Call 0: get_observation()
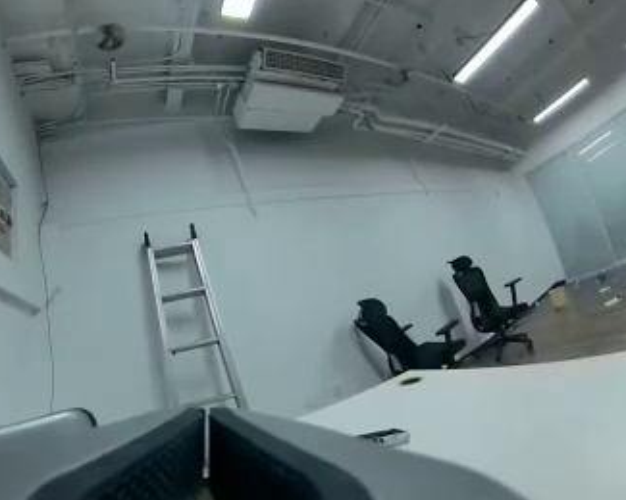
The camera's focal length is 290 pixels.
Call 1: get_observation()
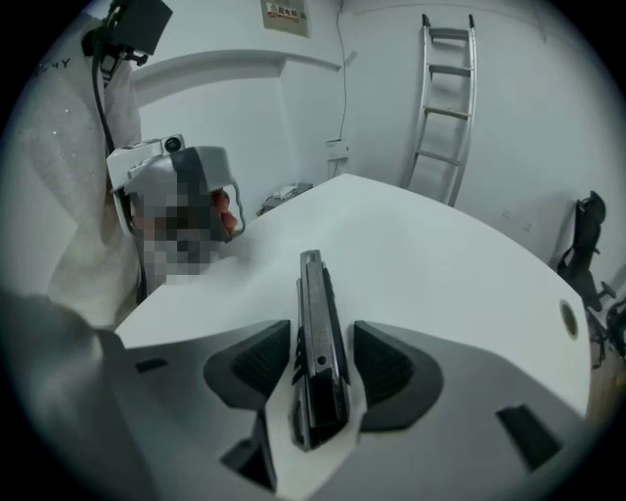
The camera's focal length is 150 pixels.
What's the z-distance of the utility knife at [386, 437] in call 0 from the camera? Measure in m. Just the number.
0.47
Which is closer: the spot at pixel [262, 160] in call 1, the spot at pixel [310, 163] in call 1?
spot at pixel [262, 160] in call 1
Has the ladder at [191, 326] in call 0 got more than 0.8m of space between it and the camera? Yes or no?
Yes
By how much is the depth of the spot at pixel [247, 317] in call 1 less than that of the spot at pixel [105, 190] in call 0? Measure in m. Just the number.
1.76
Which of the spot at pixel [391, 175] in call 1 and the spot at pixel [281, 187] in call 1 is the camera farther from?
spot at pixel [391, 175] in call 1
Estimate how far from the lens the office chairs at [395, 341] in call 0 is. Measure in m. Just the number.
2.43
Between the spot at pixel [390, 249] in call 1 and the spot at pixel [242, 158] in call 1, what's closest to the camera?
spot at pixel [390, 249] in call 1
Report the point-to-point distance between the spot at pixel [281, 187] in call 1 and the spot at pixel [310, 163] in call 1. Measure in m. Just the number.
0.38
